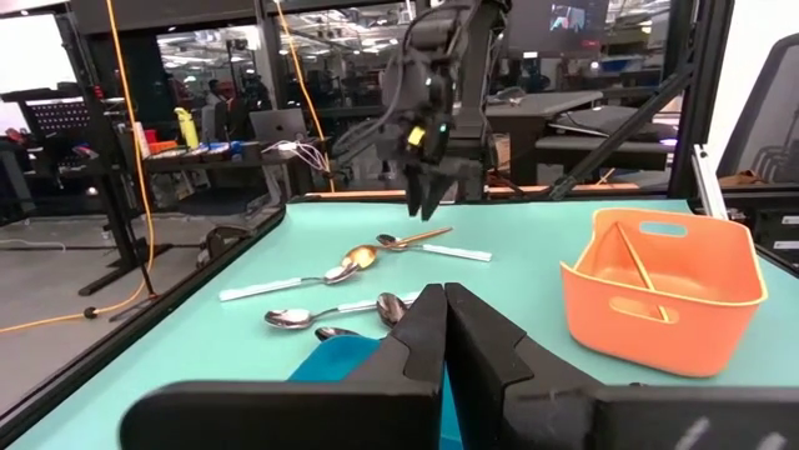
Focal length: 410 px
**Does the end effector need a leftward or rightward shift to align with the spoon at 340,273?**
left

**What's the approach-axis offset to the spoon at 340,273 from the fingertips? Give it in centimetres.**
37.4 centimetres

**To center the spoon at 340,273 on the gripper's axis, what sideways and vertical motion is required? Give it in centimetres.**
left: 9.2 centimetres, down: 17.6 centimetres

